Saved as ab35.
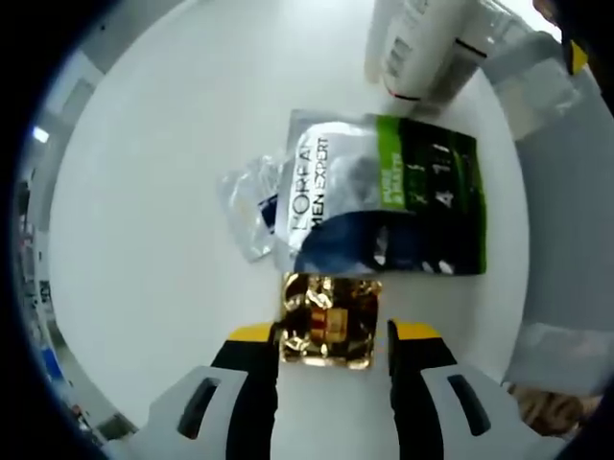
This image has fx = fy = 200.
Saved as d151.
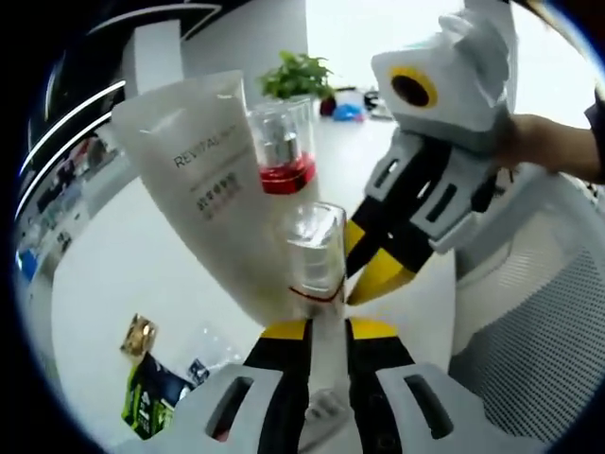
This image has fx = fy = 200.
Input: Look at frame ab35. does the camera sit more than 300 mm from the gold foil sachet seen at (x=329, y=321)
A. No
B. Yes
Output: A
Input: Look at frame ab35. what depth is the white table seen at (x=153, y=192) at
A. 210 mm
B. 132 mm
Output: B
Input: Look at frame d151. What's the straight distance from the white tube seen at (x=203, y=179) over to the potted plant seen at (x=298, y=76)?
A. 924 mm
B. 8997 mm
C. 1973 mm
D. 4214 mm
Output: A
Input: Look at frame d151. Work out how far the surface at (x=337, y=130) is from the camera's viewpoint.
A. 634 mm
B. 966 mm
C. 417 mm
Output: A
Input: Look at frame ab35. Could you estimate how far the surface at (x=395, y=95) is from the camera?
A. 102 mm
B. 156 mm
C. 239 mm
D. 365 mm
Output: A
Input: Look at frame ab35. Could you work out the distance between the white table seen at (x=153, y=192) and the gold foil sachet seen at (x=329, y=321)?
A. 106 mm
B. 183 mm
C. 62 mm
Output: B
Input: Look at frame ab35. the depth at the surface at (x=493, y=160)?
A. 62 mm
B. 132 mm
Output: B
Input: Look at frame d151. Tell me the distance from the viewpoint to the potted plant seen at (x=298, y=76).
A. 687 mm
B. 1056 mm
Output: A
